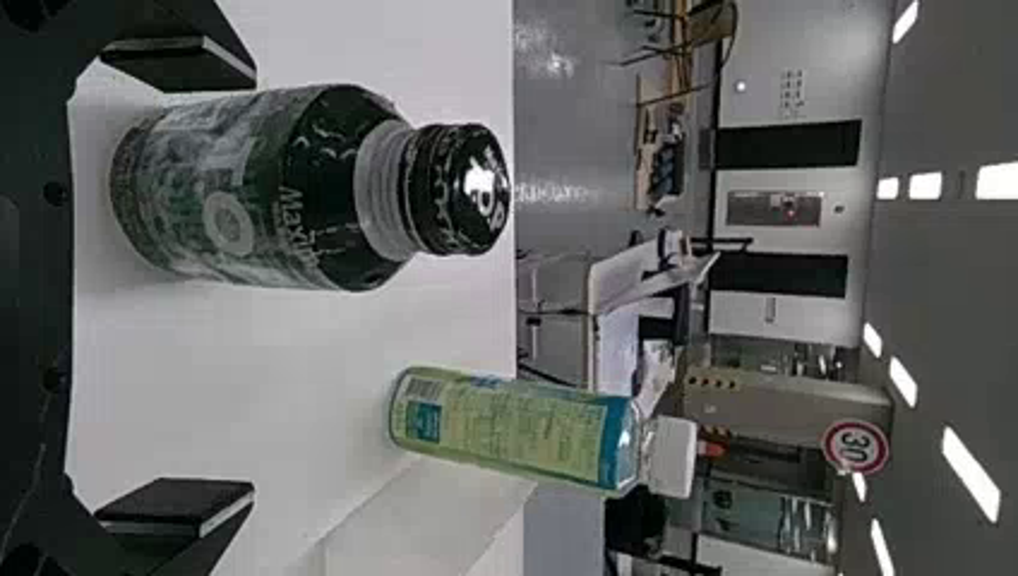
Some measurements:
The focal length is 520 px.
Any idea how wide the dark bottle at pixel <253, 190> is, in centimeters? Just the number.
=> 6.0
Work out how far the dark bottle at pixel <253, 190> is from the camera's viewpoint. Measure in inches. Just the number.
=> 5.7
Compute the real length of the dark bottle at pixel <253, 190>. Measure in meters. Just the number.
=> 0.135
